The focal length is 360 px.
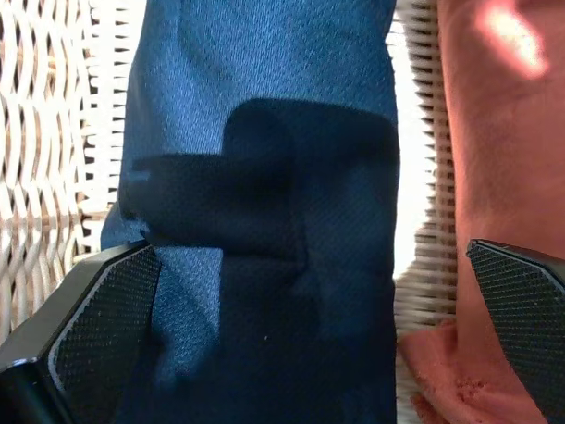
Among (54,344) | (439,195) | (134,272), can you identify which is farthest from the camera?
(439,195)

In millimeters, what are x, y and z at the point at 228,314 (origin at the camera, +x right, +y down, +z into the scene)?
(-15, 28, 100)

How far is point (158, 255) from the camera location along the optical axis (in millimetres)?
105

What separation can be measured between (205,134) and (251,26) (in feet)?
0.107

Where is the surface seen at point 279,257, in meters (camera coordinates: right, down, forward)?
(-0.001, 0.013, 0.102)

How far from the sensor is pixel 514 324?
8.1cm

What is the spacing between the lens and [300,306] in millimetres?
102

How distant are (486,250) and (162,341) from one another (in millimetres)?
91

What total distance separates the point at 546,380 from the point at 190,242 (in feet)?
0.289

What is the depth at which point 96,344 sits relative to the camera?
0.246ft

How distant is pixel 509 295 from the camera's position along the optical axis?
0.273ft

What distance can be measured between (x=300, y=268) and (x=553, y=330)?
0.057m

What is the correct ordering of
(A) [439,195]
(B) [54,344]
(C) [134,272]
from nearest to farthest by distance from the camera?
(B) [54,344]
(C) [134,272]
(A) [439,195]

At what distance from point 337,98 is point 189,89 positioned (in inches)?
1.67

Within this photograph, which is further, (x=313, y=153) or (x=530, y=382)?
(x=313, y=153)

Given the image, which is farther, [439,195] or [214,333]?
[439,195]

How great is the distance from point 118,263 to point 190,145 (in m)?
0.038

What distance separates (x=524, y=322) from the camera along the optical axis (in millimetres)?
77

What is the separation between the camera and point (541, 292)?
7.2cm

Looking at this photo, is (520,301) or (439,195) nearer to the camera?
(520,301)

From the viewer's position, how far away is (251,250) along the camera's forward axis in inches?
4.02

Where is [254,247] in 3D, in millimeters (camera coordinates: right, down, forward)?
(-8, 10, 102)

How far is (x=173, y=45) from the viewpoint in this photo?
0.342ft
